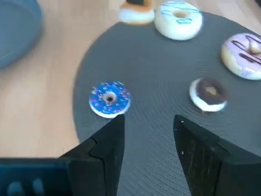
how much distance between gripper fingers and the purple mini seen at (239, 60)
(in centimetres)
22.3 centimetres
